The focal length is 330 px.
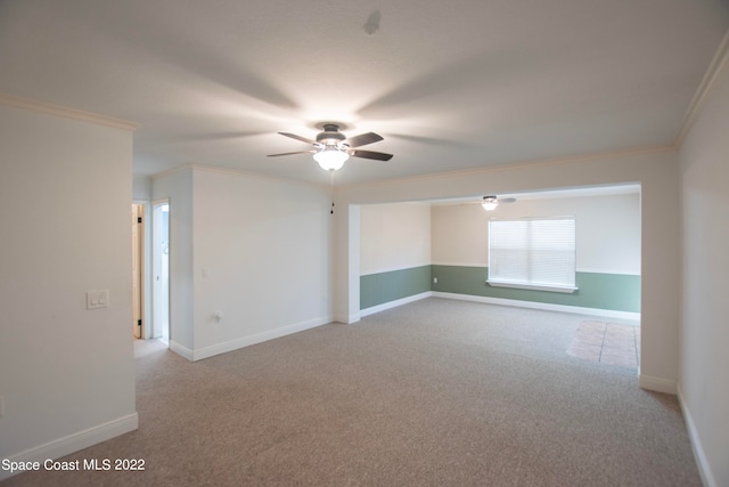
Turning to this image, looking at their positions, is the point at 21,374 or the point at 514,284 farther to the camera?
the point at 514,284

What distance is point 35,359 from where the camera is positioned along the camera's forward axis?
7.41 feet

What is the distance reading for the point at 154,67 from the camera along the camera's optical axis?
5.85ft

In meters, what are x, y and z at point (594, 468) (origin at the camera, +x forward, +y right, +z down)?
(2.22, 1.54, 1.50)

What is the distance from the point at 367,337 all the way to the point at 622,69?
4311 mm

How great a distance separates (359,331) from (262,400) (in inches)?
96.1

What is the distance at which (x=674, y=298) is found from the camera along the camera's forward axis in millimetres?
3232

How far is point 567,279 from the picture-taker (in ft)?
22.3

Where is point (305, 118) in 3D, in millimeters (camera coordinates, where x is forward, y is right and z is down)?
(2500, -442, -943)

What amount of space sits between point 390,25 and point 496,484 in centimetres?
263

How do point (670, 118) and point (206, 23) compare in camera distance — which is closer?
point (206, 23)

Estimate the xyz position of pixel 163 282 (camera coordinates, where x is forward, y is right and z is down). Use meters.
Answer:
(5.11, -3.10, 0.60)

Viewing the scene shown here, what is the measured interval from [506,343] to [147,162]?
5315mm

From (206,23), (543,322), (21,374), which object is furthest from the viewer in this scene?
(543,322)

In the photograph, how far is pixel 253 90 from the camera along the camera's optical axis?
2049mm

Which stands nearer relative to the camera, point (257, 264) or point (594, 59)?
point (594, 59)

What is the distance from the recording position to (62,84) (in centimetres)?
199

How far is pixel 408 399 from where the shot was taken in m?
3.17

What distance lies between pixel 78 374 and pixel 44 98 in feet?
6.29

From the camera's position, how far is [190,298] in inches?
163

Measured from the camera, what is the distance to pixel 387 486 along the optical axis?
2061 mm

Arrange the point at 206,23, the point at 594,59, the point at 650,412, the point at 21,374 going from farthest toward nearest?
the point at 650,412, the point at 21,374, the point at 594,59, the point at 206,23

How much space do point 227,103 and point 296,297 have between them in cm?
356
